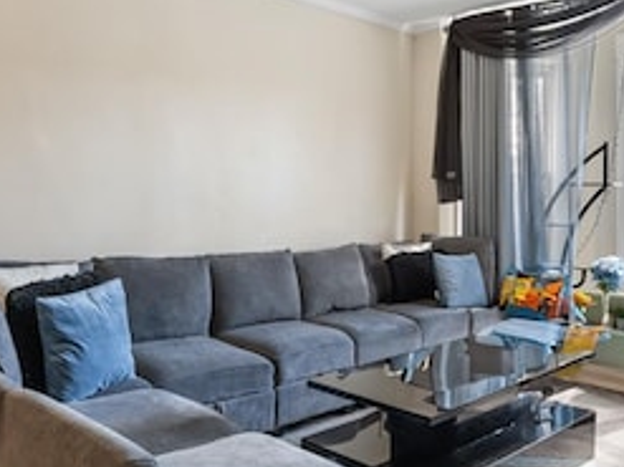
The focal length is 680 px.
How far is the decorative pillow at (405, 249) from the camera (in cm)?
469.1
